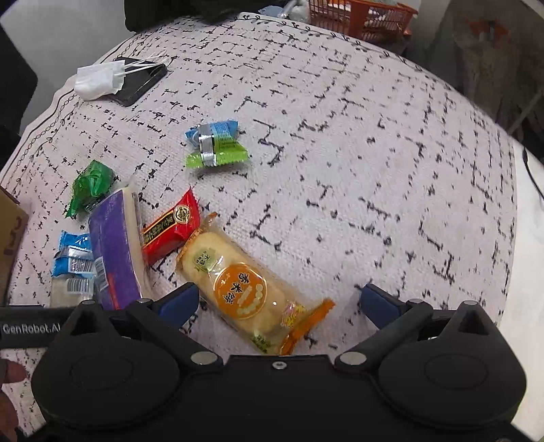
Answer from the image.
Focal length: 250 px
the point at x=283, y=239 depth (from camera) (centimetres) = 17.4
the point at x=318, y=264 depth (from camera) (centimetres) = 16.5
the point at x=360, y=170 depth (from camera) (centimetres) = 19.5
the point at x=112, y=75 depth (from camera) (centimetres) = 23.4
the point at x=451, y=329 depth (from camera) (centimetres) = 6.1
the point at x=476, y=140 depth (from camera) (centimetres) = 21.0
